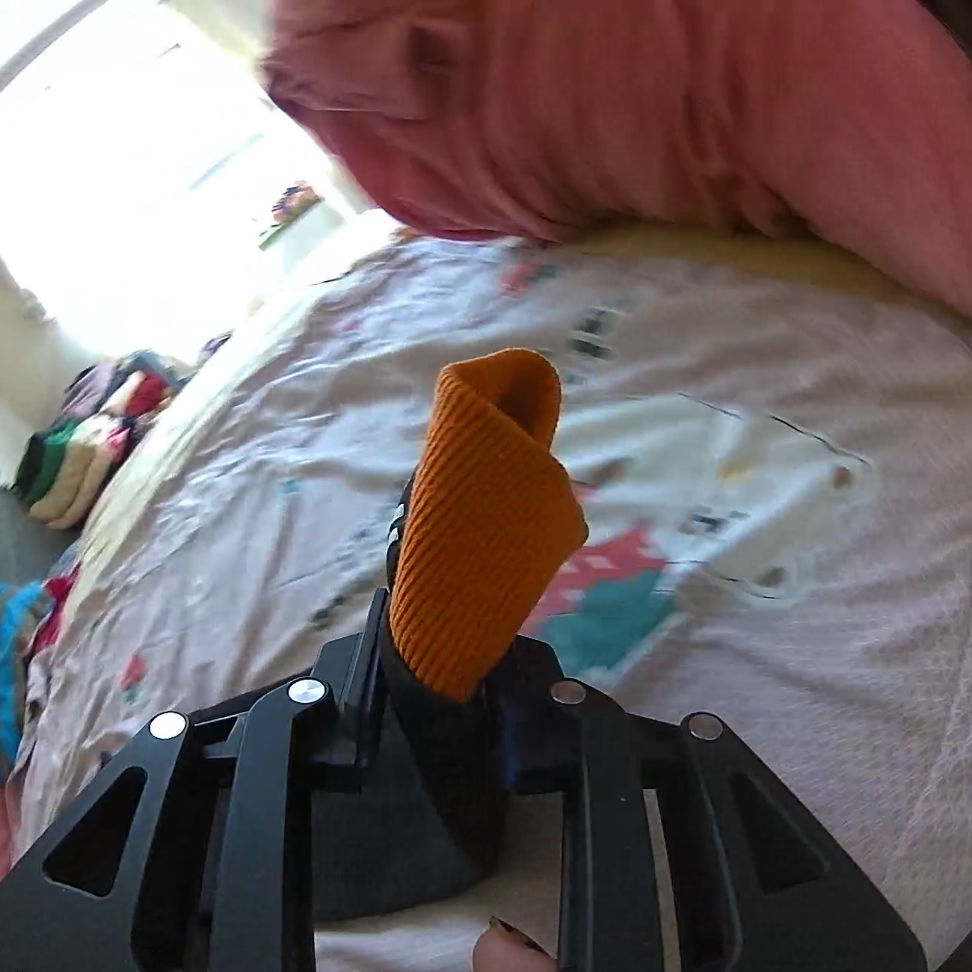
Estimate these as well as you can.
[request] Can you tell how far the pale printed bedsheet at 790,531 is from the camera in m?
[reply] 0.126
[request] What gripper opening do I need for the orange ribbed cuff at 496,521 in m?
[reply] 0.032
[request] How far off is the pink pillow at 620,133 from whoever took this picture in m?
[reply] 0.203
[request] How far from the camera would you say the orange ribbed cuff at 496,521 is in m?
[reply] 0.075
